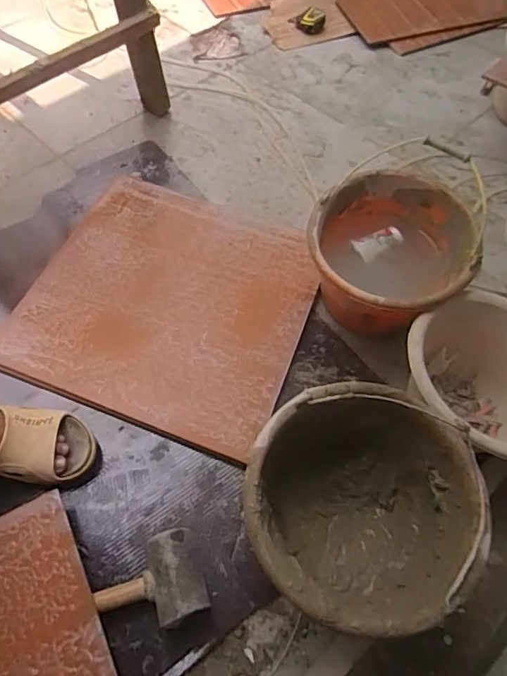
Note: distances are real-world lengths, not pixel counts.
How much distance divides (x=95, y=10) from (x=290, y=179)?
36.33 inches

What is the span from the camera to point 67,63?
91.8 centimetres

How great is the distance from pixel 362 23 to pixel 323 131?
0.480 meters

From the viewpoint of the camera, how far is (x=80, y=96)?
4.080 feet

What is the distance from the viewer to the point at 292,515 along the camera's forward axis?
0.748m

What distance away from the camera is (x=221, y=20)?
1.443 meters

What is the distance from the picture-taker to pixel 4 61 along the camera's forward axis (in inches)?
53.21

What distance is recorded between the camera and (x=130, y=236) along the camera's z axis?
1.000 m

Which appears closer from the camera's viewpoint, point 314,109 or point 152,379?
point 152,379

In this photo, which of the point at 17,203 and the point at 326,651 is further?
the point at 17,203

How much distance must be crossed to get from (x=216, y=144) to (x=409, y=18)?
31.31 inches

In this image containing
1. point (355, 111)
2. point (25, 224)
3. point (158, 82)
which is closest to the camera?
point (25, 224)

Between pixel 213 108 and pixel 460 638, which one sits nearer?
pixel 460 638

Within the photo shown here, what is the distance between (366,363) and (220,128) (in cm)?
71.0

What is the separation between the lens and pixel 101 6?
4.872 ft

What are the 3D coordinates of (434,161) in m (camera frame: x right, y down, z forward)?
(0.428, -0.418, 1.191)

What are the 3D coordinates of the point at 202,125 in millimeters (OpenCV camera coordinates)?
(-128, -536, 1234)

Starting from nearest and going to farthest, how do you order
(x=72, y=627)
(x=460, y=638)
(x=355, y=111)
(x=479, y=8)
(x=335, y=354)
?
(x=72, y=627)
(x=460, y=638)
(x=335, y=354)
(x=355, y=111)
(x=479, y=8)

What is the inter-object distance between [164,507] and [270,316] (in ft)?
1.212

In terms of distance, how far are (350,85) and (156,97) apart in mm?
529

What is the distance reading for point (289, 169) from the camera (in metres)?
1.170

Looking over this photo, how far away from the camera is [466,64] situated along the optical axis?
1.432 metres

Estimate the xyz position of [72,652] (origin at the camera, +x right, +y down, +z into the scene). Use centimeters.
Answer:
(-21.9, 37.8, 63.1)
